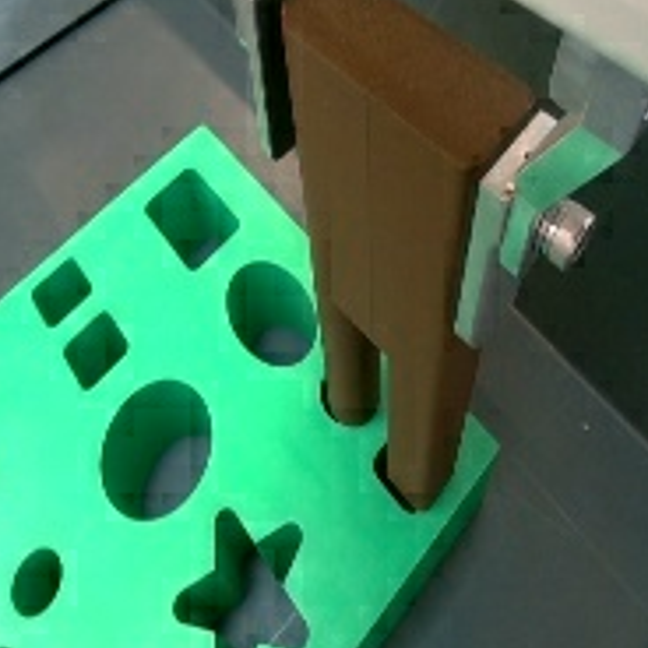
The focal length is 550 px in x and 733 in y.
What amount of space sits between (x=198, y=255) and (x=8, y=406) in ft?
0.44

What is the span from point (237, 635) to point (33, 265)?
0.806ft

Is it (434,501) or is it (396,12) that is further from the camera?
(434,501)

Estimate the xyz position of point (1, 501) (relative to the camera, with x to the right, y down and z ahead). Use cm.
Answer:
(-15.0, 6.2, 26.2)

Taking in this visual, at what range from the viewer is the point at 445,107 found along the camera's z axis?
4.47 inches

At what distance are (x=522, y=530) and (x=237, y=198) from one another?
207 mm

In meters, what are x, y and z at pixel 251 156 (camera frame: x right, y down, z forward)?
(-0.053, -0.093, 0.410)

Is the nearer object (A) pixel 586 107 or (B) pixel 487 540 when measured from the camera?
(A) pixel 586 107

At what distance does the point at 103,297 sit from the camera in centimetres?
30.3

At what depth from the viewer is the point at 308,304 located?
0.976 ft

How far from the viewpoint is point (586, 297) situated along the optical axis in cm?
28.7

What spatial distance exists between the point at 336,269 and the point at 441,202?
5.9 cm

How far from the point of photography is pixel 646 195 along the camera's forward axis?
0.790ft

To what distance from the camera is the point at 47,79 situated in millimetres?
473

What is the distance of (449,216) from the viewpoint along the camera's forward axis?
0.12m

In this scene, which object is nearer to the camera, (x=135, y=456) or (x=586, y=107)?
(x=586, y=107)

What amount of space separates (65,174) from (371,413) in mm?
301

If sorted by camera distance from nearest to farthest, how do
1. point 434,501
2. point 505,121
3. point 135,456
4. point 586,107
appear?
point 586,107, point 505,121, point 434,501, point 135,456

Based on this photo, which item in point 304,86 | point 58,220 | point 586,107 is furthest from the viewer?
point 58,220

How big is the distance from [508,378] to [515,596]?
9.1 centimetres

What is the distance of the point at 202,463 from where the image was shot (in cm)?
30.7

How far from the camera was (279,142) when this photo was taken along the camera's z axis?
16.2 cm

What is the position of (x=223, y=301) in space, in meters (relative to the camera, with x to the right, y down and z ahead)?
(-0.053, -0.009, 0.294)
